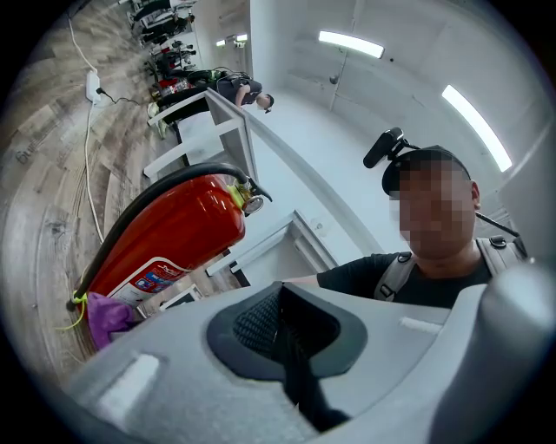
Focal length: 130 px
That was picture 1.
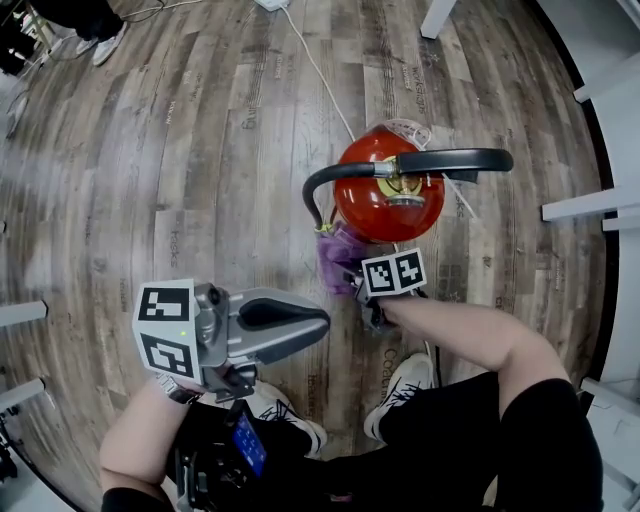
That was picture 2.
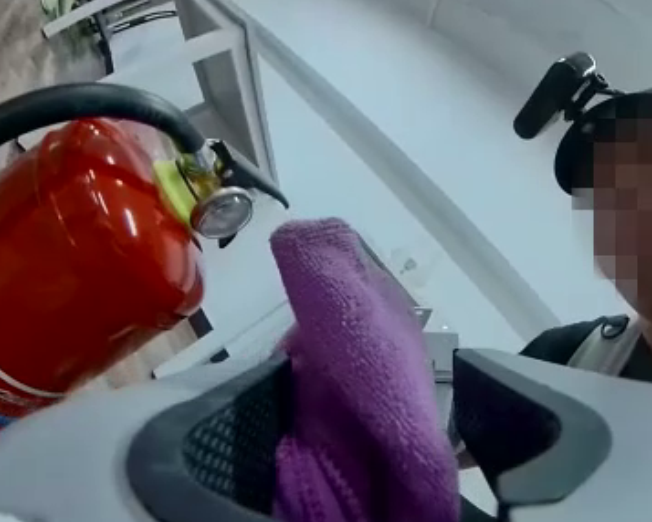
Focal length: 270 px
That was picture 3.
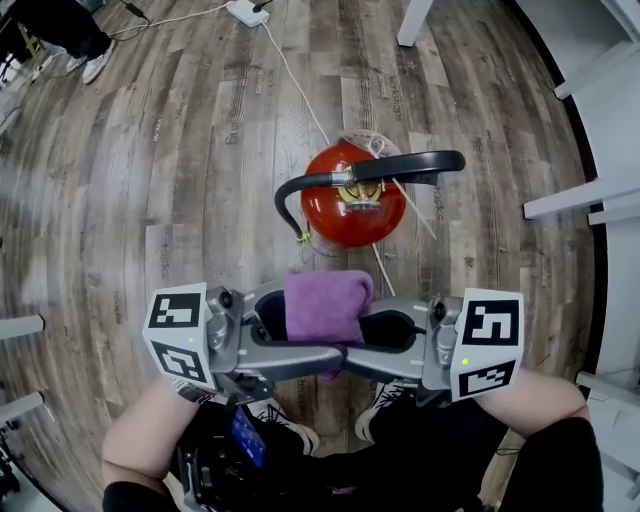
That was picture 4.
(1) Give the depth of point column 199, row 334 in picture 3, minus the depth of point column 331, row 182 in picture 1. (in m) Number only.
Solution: -0.27
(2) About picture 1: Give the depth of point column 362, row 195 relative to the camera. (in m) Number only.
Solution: 1.46
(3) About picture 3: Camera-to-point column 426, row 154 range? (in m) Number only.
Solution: 1.48
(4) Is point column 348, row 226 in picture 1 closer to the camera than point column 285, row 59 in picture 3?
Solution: yes
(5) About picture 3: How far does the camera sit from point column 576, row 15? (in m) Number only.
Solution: 1.08
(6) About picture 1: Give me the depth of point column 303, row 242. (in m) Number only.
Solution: 0.89
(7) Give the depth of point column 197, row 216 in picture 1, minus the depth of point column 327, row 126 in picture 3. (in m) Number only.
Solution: -1.54
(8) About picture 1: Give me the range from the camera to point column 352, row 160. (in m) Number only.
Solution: 1.67
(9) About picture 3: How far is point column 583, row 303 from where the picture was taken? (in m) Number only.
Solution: 1.18
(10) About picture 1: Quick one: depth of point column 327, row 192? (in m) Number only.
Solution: 1.53
